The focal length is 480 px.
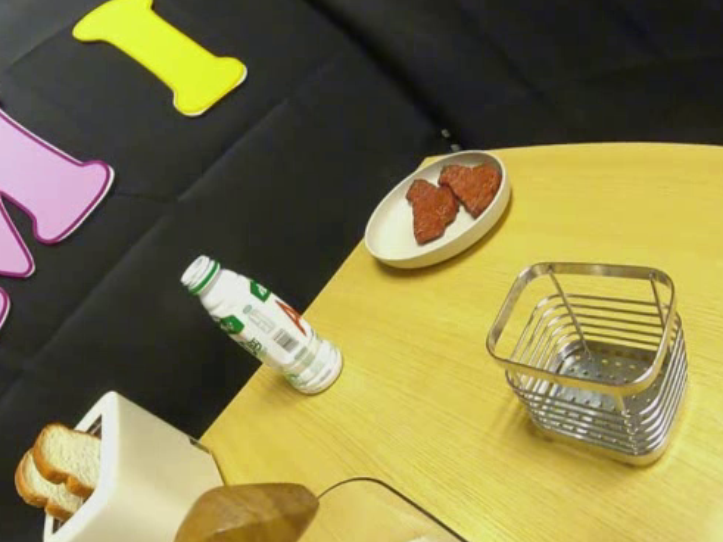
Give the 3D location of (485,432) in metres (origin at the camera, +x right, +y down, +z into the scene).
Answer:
(0.101, 0.130, 0.336)

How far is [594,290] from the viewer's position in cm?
36.6

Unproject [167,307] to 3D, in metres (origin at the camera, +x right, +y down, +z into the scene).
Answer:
(-0.288, 0.057, 0.659)

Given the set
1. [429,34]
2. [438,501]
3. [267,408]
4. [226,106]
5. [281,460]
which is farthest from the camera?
[429,34]

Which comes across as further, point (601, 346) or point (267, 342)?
point (267, 342)

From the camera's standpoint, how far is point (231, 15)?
0.750 m

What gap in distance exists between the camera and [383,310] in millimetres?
548

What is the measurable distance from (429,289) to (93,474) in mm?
402

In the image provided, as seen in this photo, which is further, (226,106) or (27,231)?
(226,106)

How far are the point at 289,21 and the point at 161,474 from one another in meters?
0.900

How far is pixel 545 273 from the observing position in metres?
0.287

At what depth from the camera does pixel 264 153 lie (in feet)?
2.479

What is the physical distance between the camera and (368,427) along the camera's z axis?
16.49 inches

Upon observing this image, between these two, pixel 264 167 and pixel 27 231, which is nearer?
pixel 27 231

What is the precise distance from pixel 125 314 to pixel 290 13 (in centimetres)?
73.1

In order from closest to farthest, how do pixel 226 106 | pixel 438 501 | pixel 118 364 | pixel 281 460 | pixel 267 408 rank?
1. pixel 438 501
2. pixel 281 460
3. pixel 267 408
4. pixel 118 364
5. pixel 226 106

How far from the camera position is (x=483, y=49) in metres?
0.834

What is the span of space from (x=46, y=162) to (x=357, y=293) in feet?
1.620

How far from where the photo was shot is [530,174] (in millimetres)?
542

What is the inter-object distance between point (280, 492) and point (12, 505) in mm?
732

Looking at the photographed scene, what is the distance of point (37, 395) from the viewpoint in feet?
1.782

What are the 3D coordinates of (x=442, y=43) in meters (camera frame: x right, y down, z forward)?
(0.204, -0.519, 0.851)

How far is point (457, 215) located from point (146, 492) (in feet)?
1.570
